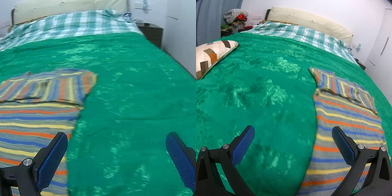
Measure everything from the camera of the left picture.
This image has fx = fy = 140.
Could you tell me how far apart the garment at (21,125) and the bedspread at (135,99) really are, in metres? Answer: They're about 0.314 m apart.
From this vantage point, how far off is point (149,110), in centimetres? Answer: I'd say 31.8 cm.
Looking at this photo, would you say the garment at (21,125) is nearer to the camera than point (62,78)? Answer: yes
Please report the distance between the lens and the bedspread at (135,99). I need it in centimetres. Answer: It's roughly 35.7 cm from the lens.
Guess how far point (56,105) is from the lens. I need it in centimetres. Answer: Roughly 35.9 cm.
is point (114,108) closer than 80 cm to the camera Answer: yes
